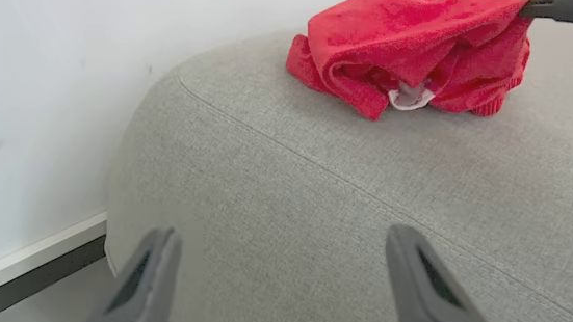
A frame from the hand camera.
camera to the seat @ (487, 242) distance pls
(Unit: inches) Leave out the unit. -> 13.0
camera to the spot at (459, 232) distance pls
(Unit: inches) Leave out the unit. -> 13.2
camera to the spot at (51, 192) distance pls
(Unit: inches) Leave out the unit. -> 22.0
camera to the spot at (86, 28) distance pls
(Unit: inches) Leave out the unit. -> 19.7
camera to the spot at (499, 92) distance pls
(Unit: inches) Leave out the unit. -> 16.3
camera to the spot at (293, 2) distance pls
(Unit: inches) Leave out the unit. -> 30.7
